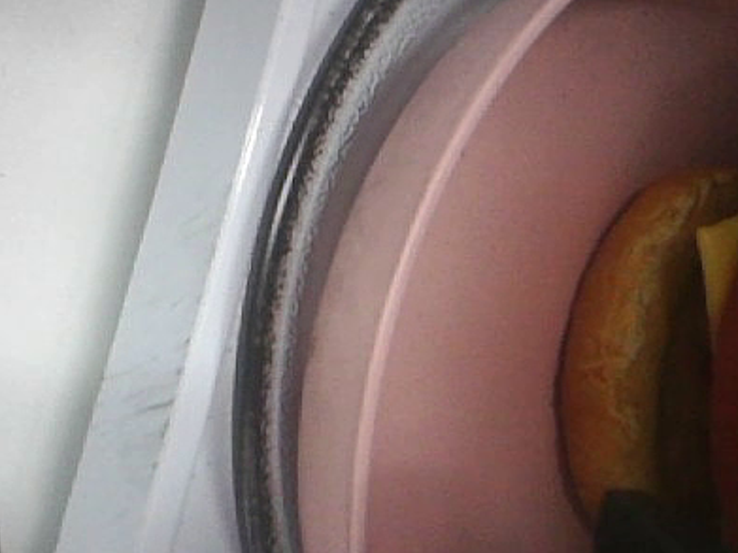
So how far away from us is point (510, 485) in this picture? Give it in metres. ~0.24 metres
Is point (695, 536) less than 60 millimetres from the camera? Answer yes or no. No
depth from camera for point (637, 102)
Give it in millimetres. ~242 millimetres
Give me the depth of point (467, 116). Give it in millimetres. ~154 millimetres
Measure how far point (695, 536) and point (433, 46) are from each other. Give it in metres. ~0.11 metres
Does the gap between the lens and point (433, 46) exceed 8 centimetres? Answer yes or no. Yes
